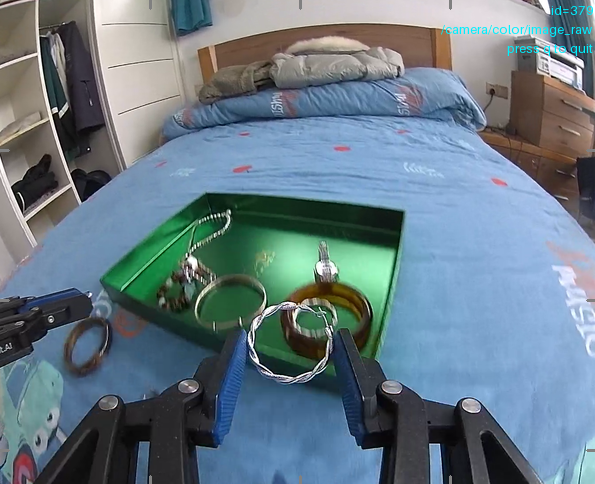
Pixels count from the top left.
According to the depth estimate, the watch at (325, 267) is 26.9 cm from the camera.
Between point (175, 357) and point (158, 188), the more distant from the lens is point (158, 188).
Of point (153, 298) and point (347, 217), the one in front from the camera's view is point (153, 298).
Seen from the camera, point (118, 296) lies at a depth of 24.8 cm.
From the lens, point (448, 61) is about 115.5 cm away.
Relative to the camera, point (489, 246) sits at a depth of 28.9 cm.
